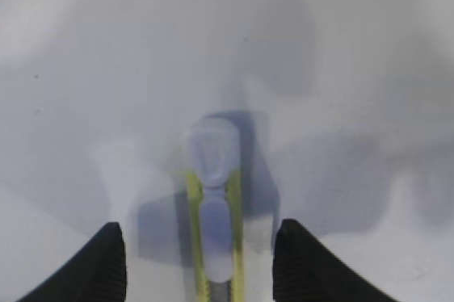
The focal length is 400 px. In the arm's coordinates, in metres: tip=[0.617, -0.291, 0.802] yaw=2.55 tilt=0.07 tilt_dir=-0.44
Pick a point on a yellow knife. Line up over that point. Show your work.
Yellow knife: pixel (215, 293)
Where the gripper would land: (196, 232)
Gap right in the picture ≈ 0.006 m
Gap up in the picture ≈ -0.018 m
Picture right, in the arm's axes = (cos(yaw), sin(yaw)) = (cos(2.55), sin(2.55)) = (-0.830, 0.558)
Picture up, in the arm's axes = (-sin(yaw), cos(yaw)) = (-0.558, -0.830)
Move = gap right × picture right + gap up × picture up = 0.006 × (-0.830, 0.558) + (-0.018) × (-0.558, -0.830) = (0.005, 0.018) m
Goal = tip + move = (0.617, -0.291) + (0.005, 0.018) = (0.622, -0.273) m
Distance to move = √(0.005² + 0.018²) = 0.019 m
Already lined up (within 0.02 m)? 0.019 < 0.02, so yes
